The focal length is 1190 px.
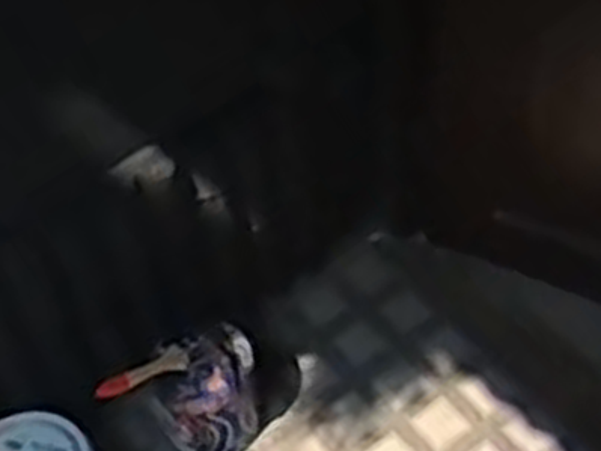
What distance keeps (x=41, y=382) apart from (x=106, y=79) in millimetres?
568

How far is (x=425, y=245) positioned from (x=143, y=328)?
1.897ft

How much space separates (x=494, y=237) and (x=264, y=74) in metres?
0.51

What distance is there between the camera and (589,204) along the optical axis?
2000mm

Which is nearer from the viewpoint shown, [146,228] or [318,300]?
[146,228]

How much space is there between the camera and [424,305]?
79.22 inches

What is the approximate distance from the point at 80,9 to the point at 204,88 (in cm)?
25.0

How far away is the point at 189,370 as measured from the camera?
1759mm

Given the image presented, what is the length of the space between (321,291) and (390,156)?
0.27 metres

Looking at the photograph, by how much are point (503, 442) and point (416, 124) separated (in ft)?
1.74

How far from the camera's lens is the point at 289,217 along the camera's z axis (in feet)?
6.82

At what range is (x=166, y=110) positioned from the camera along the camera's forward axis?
2046 millimetres

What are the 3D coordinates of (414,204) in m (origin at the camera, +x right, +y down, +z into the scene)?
(0.198, -0.037, 2.060)

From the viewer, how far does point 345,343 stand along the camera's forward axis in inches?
79.87

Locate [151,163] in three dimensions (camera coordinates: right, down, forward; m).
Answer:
(-0.211, -0.087, 1.691)

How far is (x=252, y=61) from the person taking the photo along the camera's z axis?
76.83 inches

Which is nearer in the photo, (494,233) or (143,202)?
(143,202)

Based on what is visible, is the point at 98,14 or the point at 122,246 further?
the point at 98,14

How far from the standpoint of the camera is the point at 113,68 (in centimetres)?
204.3

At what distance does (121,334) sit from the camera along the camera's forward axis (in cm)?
181.5

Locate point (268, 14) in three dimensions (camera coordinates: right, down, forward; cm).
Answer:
(-5.0, -33.5, 188.9)
